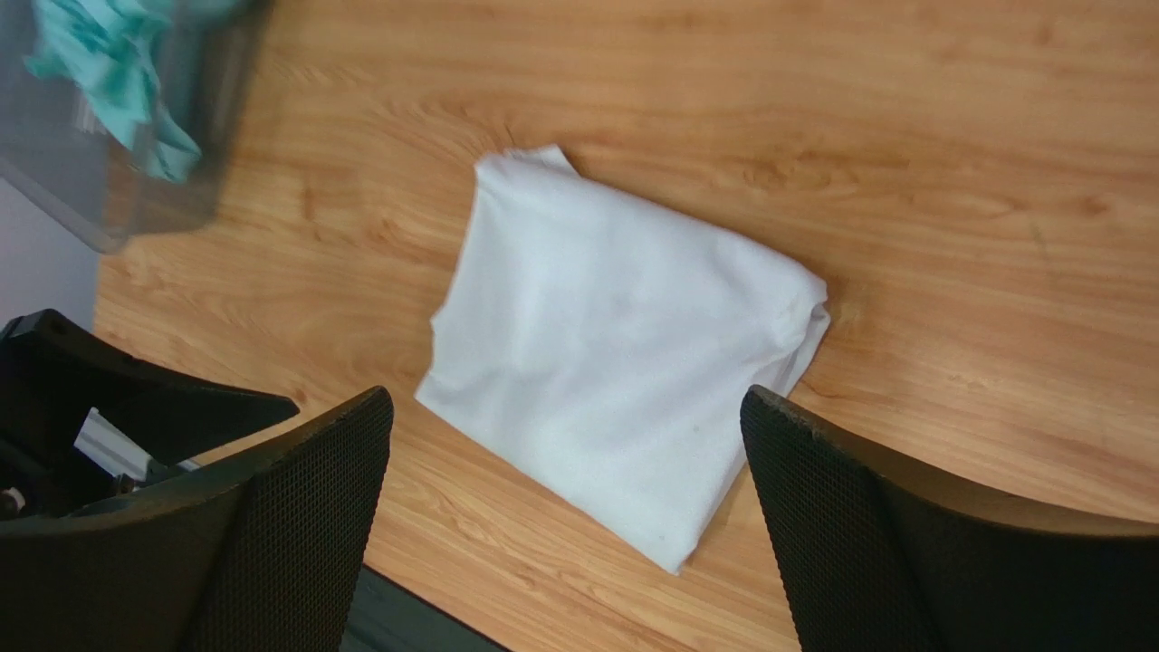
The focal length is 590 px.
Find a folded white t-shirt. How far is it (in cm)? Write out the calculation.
Position in the image: (620, 360)
Endpoints: (528, 475), (672, 210)
Size in the image = sqrt((672 - 528)^2 + (475 - 210)^2) = 302 px
True size: about 18.5 cm
Distance = focal length * true size / size in the image = 590 * 18.5 / 302 = 36.1 cm
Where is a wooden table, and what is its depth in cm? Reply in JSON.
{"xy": [953, 163], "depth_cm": 29.1}
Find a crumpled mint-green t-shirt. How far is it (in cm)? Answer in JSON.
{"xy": [103, 62], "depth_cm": 50.0}
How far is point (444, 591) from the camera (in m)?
0.451
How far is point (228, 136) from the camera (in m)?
0.540
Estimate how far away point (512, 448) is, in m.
0.376
